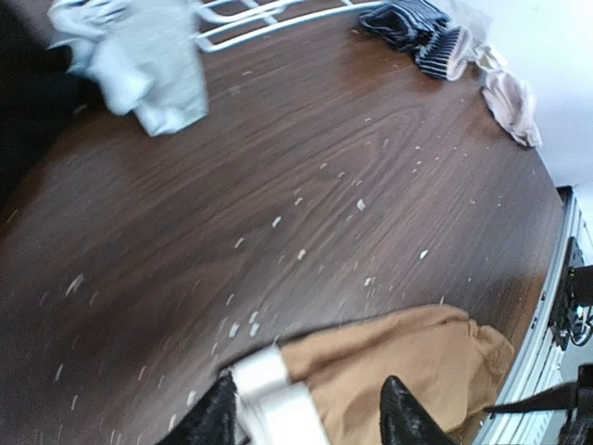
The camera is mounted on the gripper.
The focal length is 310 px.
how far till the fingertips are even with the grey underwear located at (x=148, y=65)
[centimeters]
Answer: 7.9 cm
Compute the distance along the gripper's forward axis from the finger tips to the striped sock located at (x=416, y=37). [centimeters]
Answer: 24.1 cm
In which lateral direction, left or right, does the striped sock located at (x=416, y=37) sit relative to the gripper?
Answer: right
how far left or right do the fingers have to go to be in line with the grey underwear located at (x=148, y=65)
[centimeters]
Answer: left by 7.6 cm
